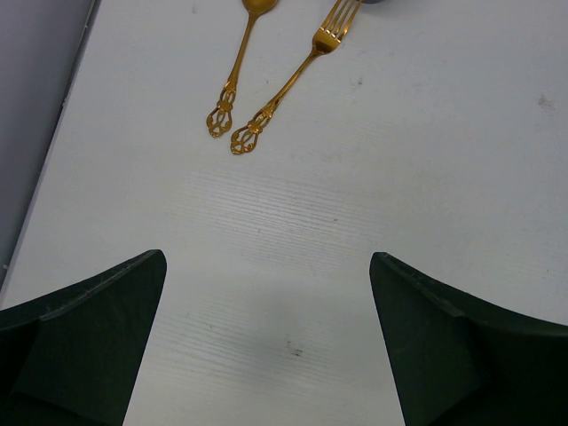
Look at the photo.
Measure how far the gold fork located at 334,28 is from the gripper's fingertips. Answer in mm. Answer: 302 mm.
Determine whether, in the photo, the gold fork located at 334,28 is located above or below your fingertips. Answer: Above.
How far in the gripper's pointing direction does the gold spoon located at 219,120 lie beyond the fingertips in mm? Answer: 214 mm.
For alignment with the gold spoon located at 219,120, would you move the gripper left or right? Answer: Left.
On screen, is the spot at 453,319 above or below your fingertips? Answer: Below.
